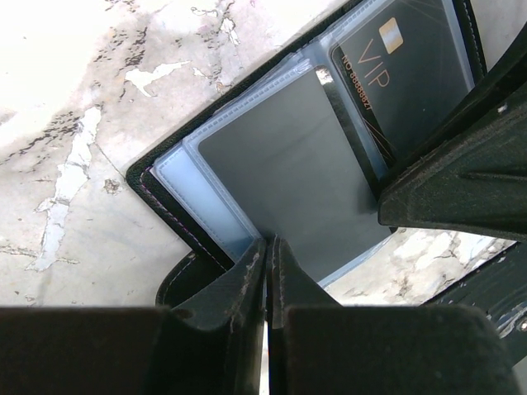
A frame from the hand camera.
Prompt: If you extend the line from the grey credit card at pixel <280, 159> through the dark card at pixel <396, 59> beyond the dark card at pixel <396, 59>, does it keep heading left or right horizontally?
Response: right

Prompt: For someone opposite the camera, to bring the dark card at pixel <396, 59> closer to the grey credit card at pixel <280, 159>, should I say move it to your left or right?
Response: right

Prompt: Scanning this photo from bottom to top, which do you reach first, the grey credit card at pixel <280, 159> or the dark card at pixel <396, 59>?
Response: the grey credit card

